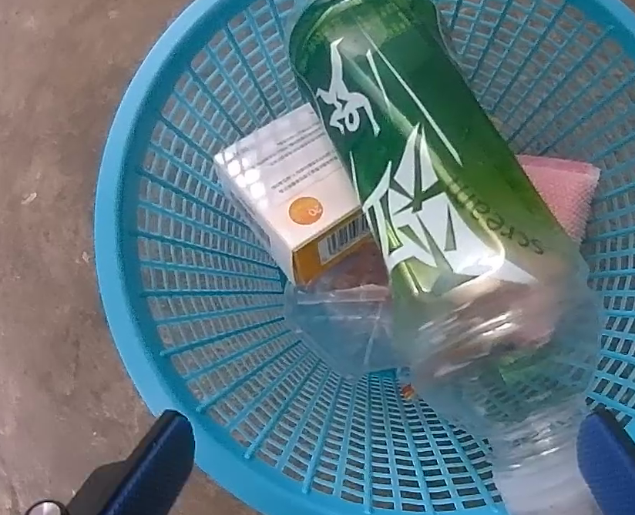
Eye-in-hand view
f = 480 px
**Question:** Quick one: depth of the spot at pixel column 213, row 493? No need to be exact.
**Answer:** The depth is 14 in.

**Question:** Say which is nearer to the lens: the spot at pixel column 509, row 243 or the spot at pixel column 579, row 43.
**Answer:** The spot at pixel column 509, row 243 is closer.

**Question:** Distance from camera: which is greater, the spot at pixel column 418, row 360 or the spot at pixel column 89, row 68?
**Answer:** Looks like the spot at pixel column 89, row 68.

**Question:** How far back from the lens is the spot at pixel column 170, row 349? No need to be exact.
**Answer:** About 7 in from the camera.

